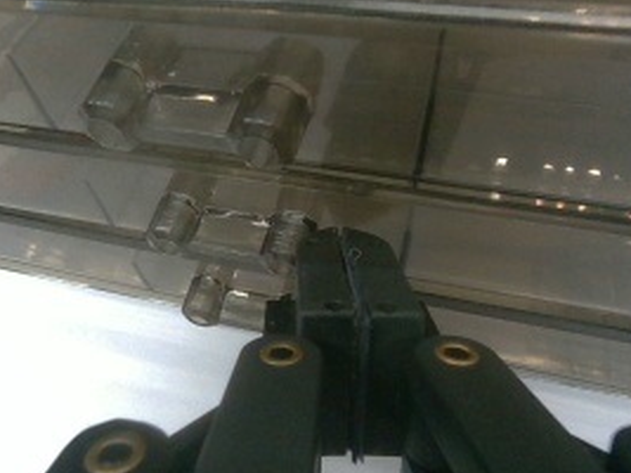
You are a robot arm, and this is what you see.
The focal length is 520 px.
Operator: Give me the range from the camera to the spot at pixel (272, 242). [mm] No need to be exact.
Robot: About 89 millimeters
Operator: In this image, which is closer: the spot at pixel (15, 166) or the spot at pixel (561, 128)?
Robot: The spot at pixel (561, 128)
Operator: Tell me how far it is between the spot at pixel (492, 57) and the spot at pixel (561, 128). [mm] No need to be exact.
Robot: About 16 millimeters
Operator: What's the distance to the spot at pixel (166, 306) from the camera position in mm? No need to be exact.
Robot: About 157 millimeters
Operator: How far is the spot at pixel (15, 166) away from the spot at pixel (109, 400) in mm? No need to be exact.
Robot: About 69 millimeters
